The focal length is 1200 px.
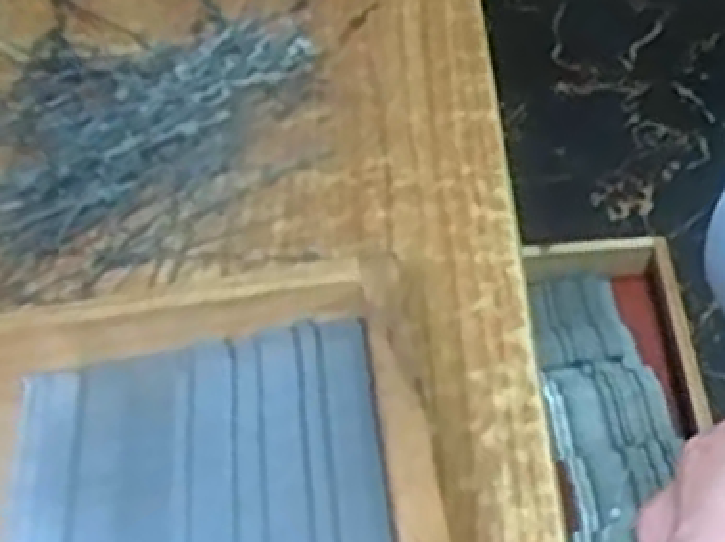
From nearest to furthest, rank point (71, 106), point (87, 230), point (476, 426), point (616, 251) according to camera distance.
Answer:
point (476, 426) → point (87, 230) → point (71, 106) → point (616, 251)

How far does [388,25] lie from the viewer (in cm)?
51.5

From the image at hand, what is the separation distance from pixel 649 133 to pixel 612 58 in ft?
0.668

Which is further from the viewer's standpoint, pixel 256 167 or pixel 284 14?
pixel 284 14

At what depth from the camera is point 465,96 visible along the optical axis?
46.8 centimetres

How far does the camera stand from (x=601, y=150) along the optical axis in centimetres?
165.3

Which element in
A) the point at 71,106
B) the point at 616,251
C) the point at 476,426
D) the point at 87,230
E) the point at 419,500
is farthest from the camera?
the point at 616,251

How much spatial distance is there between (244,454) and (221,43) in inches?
8.42

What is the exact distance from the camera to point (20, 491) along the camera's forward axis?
0.344 meters

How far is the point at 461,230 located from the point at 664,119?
1379 mm

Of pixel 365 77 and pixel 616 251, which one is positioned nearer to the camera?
pixel 365 77

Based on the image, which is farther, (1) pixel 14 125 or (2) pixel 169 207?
(1) pixel 14 125

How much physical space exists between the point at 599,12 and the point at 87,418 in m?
1.730

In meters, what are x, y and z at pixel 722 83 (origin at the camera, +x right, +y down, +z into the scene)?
(0.541, -0.283, 1.764)

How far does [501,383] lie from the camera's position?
1.163 ft

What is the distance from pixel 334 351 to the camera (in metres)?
0.366

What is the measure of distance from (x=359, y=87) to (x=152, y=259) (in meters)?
0.120

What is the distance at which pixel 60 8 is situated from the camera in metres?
0.560

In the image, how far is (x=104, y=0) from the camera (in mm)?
568

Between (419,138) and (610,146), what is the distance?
4.111ft

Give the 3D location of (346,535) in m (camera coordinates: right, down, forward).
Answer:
(-0.004, 0.069, 0.316)

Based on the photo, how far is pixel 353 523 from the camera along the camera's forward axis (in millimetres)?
318

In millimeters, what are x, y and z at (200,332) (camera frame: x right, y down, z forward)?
(-49, 19, 372)
